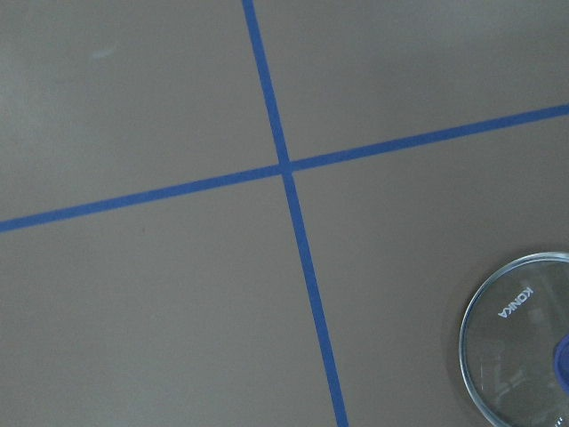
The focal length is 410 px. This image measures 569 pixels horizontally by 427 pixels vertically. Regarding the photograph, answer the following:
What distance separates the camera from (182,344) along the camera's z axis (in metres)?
0.37

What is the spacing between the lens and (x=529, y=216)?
38.0 cm

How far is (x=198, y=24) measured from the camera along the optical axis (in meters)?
0.39

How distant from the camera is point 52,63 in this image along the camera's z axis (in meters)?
0.38

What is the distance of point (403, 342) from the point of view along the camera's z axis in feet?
1.23

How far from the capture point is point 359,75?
1.263 feet

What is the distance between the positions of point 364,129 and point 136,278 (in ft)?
0.82

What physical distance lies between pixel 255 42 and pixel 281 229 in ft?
0.58

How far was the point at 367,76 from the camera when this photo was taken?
1.263 feet

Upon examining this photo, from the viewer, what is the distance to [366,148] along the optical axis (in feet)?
1.25

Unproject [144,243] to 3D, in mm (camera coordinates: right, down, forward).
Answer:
(-128, 26, 376)

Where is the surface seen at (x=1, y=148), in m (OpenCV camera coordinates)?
(-0.261, -0.062, 0.379)

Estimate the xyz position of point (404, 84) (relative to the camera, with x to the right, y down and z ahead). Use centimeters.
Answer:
(11.2, -12.2, 38.5)

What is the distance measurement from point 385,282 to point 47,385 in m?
0.32

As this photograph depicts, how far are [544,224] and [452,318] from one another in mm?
122

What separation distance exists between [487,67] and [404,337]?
10.37 inches

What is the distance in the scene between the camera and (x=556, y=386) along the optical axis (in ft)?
1.22

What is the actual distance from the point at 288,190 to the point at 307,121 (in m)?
0.07
